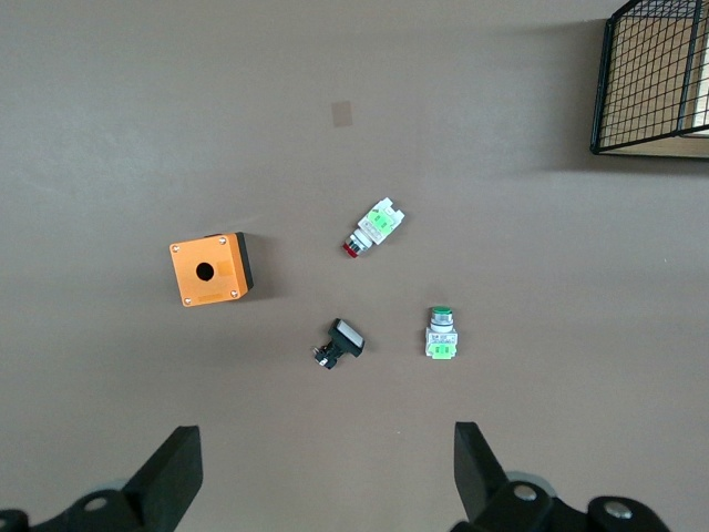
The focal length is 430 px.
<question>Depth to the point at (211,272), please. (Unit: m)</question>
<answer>0.512 m</answer>
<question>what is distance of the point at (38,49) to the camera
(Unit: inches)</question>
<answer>20.7 in</answer>
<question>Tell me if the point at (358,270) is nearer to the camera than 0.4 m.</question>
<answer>Nope</answer>
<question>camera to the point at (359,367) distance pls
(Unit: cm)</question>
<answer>58.8 cm</answer>
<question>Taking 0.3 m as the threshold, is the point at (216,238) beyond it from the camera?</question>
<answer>Yep</answer>
